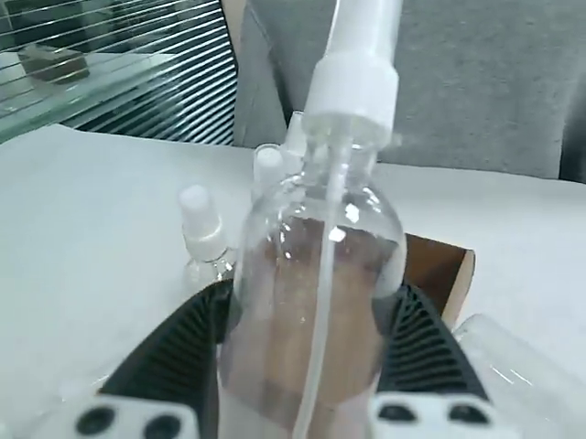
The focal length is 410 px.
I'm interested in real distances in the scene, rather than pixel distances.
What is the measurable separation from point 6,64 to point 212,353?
95.5 centimetres

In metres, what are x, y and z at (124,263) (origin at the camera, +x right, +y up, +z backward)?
(-0.178, -0.044, -0.415)

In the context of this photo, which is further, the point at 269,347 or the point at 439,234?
the point at 439,234

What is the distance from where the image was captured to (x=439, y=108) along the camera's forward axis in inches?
17.94

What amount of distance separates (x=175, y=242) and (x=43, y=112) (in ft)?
1.932

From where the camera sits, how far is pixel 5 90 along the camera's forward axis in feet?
2.558

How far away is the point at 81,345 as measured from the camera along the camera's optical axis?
13.18 inches

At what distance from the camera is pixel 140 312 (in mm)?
359

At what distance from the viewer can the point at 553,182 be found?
0.468 m

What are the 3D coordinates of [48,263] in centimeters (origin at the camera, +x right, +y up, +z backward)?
(-26.1, -4.5, -42.6)

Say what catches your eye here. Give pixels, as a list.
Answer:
- cardboard box [438,267]
- clear bottle [316,265]

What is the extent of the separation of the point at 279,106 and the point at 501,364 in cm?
38.9

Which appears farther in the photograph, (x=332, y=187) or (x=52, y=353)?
(x=52, y=353)

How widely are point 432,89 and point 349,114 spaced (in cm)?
38.7

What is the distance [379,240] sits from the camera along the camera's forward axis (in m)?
0.101

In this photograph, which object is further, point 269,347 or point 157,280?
point 157,280

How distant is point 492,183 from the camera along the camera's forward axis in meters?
0.476

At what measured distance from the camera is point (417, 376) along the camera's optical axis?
0.088m
